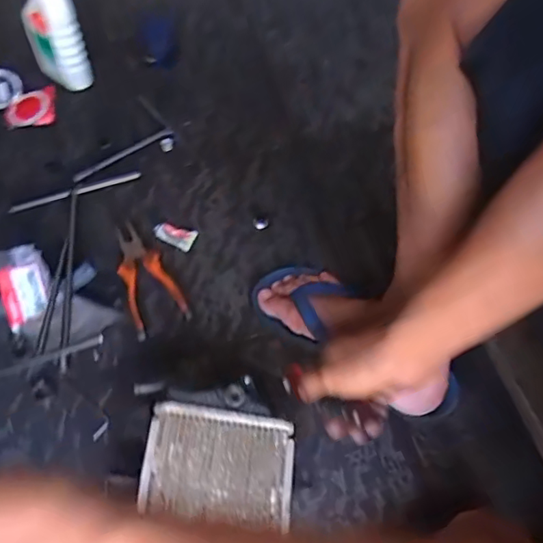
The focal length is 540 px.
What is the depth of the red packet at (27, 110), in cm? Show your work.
Opposite edges: (3, 115), (56, 115)
Physical size across the line of sight ~ 8.7 cm
Size in pixels = 56 - 3 = 53 px
Depth = focal length * physical size / size in pixels = 540 * 8.7 / 53 = 88.6 cm
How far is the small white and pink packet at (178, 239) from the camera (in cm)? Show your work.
Opposite edges: (153, 231), (195, 242)
Physical size across the line of sight ~ 6.0 cm
Size in pixels = sqrt((195 - 153)**2 + (242 - 231)**2) = 43 px
Depth = focal length * physical size / size in pixels = 540 * 6.0 / 43 = 75.3 cm
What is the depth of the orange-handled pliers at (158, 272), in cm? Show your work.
Opposite edges: (130, 222), (141, 339)
Physical size across the line of sight ~ 15.6 cm
Size in pixels = sqrt((141 - 130)**2 + (339 - 222)**2) = 118 px
Depth = focal length * physical size / size in pixels = 540 * 15.6 / 118 = 71.4 cm
